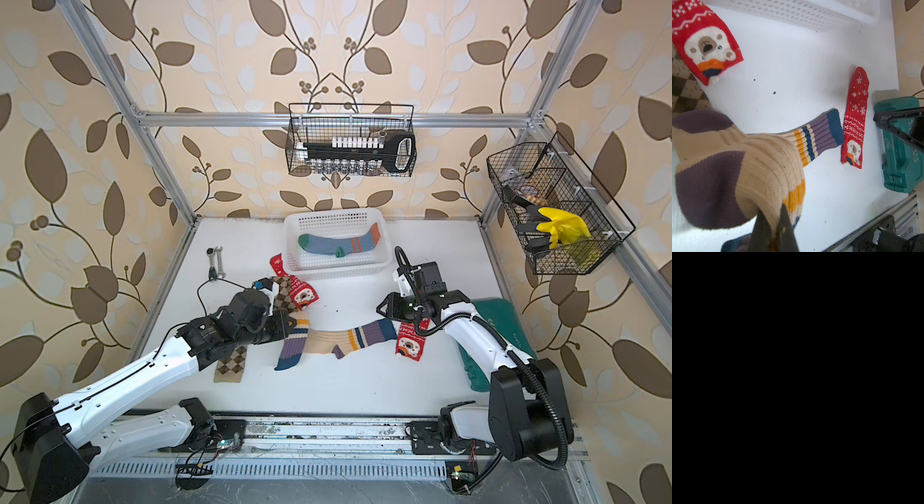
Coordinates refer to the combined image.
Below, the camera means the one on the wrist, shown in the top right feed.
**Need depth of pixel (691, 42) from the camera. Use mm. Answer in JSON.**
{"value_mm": 184}

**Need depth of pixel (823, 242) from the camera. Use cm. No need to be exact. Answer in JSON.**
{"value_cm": 33}

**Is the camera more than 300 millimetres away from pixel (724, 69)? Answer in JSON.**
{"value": false}

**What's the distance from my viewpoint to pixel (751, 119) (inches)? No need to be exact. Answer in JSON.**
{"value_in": 9}

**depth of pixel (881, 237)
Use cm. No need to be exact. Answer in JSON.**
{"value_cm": 44}

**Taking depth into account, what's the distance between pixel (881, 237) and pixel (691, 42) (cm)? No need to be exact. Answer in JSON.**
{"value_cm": 56}

